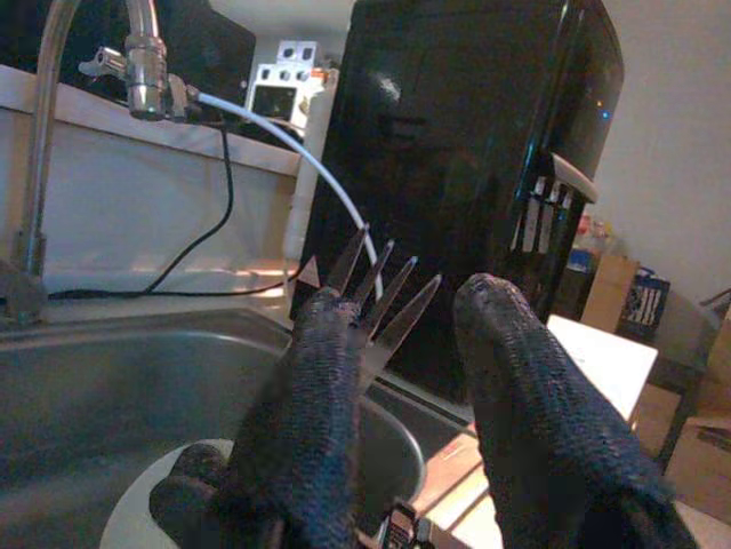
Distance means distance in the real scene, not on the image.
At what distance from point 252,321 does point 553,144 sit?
16.45 inches

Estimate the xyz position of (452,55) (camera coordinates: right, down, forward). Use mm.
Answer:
(93, -243, 506)

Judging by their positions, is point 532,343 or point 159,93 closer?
point 532,343

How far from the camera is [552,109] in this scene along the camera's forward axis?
18.17 inches

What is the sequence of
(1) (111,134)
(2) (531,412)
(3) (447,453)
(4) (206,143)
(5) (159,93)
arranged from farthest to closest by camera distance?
(4) (206,143) > (1) (111,134) > (3) (447,453) > (5) (159,93) > (2) (531,412)

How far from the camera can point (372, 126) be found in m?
0.576

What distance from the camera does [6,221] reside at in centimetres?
45.4

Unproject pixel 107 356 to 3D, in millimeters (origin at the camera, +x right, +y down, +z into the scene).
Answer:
(-279, 84, 496)

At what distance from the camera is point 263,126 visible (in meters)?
0.413

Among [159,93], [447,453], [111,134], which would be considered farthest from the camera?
[111,134]

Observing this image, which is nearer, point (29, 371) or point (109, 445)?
point (29, 371)

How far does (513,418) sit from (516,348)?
0.011 m

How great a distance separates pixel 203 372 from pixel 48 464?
17.4 cm

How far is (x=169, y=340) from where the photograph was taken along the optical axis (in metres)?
0.541

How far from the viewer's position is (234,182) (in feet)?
2.210

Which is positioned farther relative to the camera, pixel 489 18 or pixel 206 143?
pixel 206 143

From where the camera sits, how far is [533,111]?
0.458 m

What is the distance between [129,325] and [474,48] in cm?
48.0

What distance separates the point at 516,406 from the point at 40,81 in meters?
0.492

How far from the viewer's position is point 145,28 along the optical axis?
1.021ft

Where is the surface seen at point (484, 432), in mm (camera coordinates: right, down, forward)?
(20, 26, 78)

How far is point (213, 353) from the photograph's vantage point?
0.567 metres

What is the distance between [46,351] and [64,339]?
0.019m
